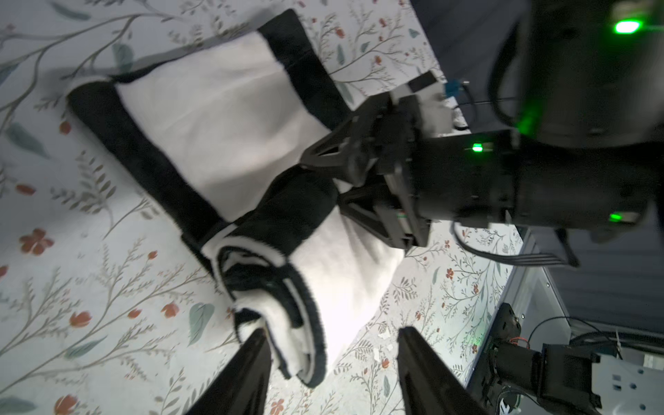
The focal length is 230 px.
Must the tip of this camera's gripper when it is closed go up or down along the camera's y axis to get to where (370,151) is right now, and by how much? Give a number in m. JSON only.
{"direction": "up", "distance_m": 0.085}

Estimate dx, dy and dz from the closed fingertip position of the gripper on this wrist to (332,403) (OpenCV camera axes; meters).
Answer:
(0.002, 0.151, 0.158)

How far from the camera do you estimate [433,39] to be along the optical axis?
1.487 feet

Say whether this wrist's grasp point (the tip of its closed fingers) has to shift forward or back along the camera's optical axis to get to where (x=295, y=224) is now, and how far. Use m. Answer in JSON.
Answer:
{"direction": "forward", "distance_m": 0.058}

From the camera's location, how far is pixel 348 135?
166 millimetres

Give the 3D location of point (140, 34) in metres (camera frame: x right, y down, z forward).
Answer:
(-0.170, -0.144, 0.207)

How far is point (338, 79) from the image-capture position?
12.52 inches

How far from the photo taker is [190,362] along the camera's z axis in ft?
0.650

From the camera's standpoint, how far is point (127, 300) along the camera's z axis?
0.184m

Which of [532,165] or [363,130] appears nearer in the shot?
[532,165]

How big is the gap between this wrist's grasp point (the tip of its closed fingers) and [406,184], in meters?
0.093

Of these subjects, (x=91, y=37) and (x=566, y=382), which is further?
(x=566, y=382)

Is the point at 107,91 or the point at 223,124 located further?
the point at 223,124

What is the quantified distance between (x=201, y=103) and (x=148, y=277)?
152 mm

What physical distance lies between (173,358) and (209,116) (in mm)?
204

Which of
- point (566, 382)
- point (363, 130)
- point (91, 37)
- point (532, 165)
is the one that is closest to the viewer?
point (532, 165)

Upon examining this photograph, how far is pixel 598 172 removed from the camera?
0.110 m

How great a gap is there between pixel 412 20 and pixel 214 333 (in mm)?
537

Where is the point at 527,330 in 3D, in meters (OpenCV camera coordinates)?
(0.402, 0.237, 0.473)

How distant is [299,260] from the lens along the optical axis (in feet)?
0.458

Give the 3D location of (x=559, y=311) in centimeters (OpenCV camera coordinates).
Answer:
(55.1, 23.8, 55.8)

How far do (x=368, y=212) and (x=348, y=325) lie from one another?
8.6 cm

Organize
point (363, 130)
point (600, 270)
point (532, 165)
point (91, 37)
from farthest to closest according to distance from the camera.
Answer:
point (600, 270) → point (91, 37) → point (363, 130) → point (532, 165)

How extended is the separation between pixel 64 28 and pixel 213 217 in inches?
6.96

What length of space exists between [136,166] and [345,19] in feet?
1.062

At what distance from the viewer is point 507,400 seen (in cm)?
41.2

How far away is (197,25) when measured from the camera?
0.232 m
